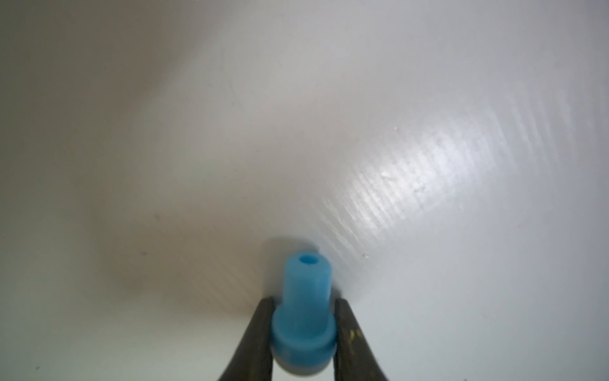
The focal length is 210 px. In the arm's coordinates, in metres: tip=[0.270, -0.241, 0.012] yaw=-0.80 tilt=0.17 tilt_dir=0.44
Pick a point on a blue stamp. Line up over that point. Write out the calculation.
Blue stamp: pixel (302, 326)
Where the gripper would land: (303, 309)
Error right in the picture ≈ -0.001 m
Error up in the picture ≈ 0.012 m (measured parallel to the ground, though from here the point appears below the landing spot)
Picture right, in the arm's axes = (cos(yaw), sin(yaw)) = (cos(-0.80), sin(-0.80)) = (0.697, -0.717)
Picture up, in the arm's axes = (-sin(yaw), cos(yaw)) = (0.717, 0.697)
Move = error right × picture right + error up × picture up = -0.001 × (0.697, -0.717) + 0.012 × (0.717, 0.697) = (0.008, 0.009) m
Goal = tip + move = (0.270, -0.241) + (0.008, 0.009) = (0.278, -0.232) m
Length of the move = √(0.008² + 0.009²) = 0.012 m
Lined up before the move (within 0.02 m)? 0.012 < 0.02, so yes
